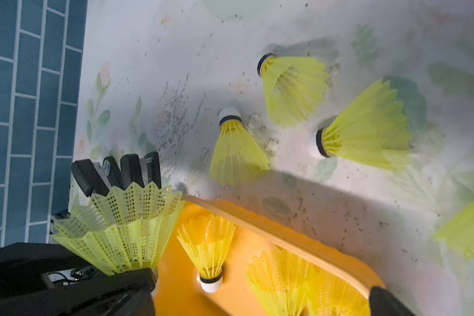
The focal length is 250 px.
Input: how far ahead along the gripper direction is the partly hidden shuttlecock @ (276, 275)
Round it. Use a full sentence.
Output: The approach-axis offset between the TCP and the partly hidden shuttlecock @ (276, 275) is 10 cm.
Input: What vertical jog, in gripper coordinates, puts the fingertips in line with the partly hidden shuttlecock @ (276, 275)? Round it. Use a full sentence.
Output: The up/down offset of the partly hidden shuttlecock @ (276, 275) from the tool axis, in the end effector's frame, is 10 cm down.
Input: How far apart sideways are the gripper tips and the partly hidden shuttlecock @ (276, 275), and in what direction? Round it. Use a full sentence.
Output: The off-center distance of the partly hidden shuttlecock @ (276, 275) from the gripper centerline is 2 cm to the right.
